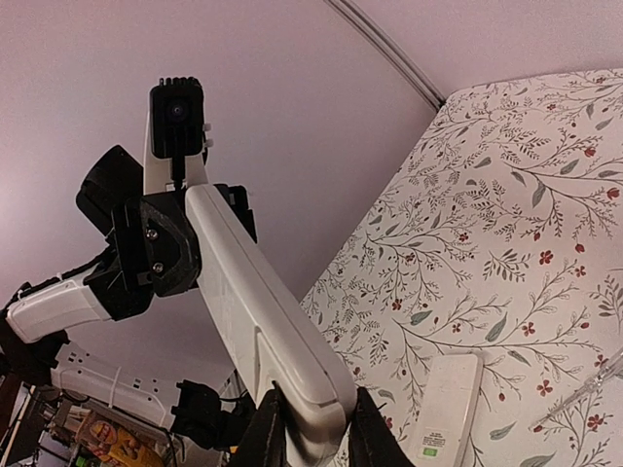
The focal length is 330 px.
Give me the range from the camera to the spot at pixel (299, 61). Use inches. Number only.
23.9

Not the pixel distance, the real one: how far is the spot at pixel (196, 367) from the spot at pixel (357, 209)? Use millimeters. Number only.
494

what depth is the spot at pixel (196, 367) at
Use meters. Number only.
0.657

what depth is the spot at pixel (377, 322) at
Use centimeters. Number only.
44.1

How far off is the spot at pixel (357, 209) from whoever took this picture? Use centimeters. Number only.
70.6

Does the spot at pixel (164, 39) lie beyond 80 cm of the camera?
No

